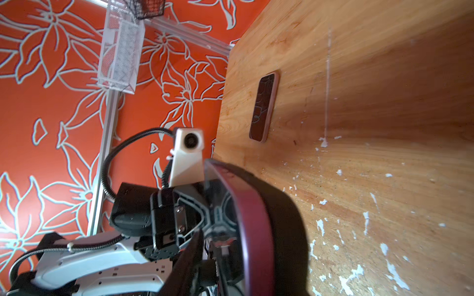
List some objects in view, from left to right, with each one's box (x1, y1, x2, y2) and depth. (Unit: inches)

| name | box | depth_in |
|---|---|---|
| white wire basket | [98, 0, 145, 94] | 23.2 |
| pink smartphone | [249, 71, 279, 143] | 15.1 |

